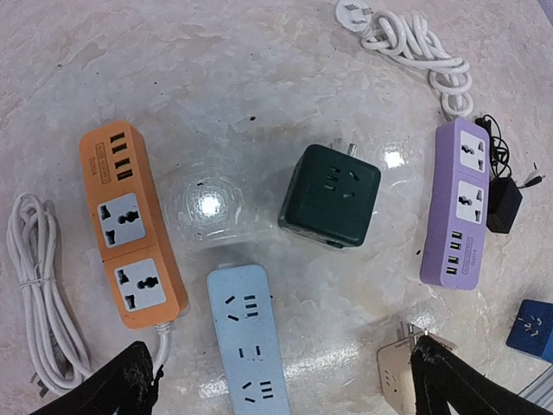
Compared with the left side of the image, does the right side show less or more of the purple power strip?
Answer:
More.
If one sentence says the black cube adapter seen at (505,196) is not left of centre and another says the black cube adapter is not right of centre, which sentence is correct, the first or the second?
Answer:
The first.
